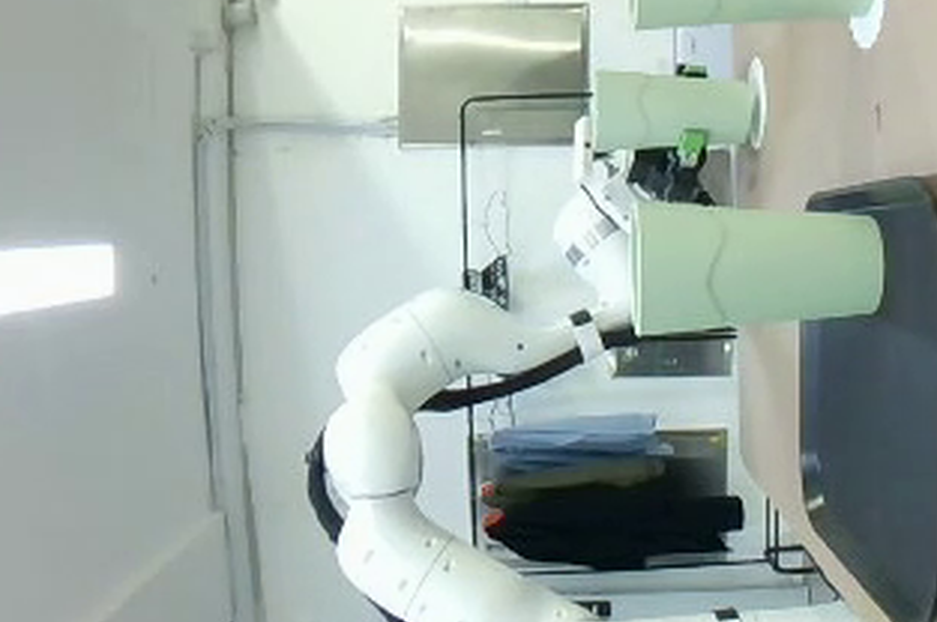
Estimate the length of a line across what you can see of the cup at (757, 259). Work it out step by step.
Real size ≈ 6.9 cm
Opposite edges: (757, 210), (757, 321)
Size in pixels = 321 − 210 = 111 px
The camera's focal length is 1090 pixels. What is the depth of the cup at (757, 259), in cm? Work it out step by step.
Depth = focal length × real size / size in pixels = 1090 × 6.9 / 111 = 67.8 cm
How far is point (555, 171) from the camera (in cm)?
430.8
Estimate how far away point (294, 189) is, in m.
4.311
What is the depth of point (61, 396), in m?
2.959
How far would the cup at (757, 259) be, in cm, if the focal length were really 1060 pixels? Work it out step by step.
Depth = focal length × real size / size in pixels = 1060 × 6.9 / 111 = 65.9 cm
